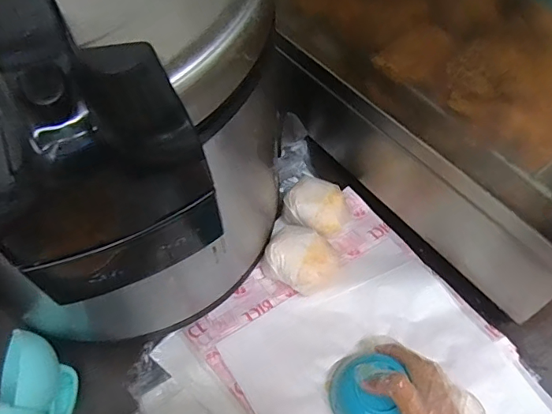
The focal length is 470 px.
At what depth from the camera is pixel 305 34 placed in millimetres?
589

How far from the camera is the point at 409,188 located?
0.57m

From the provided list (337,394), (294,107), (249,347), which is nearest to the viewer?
(337,394)

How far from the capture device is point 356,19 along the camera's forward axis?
1.551 feet

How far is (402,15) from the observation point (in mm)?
459

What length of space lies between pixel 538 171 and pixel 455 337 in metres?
0.20

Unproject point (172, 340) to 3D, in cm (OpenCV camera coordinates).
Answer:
(-11.9, 15.3, 53.9)

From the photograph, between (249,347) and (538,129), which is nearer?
(538,129)

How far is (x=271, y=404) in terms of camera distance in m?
0.48

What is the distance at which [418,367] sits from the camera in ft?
1.47

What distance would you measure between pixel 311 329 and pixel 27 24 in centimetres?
40.9

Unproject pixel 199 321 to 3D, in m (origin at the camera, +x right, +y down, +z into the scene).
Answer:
(-0.089, 0.134, 0.546)

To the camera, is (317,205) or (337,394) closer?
(337,394)

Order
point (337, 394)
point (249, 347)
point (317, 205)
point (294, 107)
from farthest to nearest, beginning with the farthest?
point (294, 107) > point (317, 205) > point (249, 347) > point (337, 394)

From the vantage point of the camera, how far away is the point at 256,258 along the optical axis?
0.55 metres

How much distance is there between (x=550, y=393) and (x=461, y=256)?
0.16 meters

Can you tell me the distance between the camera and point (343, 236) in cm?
60.1

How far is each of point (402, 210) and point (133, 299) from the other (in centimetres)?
33.0

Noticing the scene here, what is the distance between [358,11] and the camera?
0.47 m

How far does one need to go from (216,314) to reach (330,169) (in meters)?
0.24

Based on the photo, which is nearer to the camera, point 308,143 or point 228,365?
point 228,365

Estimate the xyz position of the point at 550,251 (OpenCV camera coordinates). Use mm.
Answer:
(230, 37, 394)

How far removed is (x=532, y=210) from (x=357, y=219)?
0.23 meters
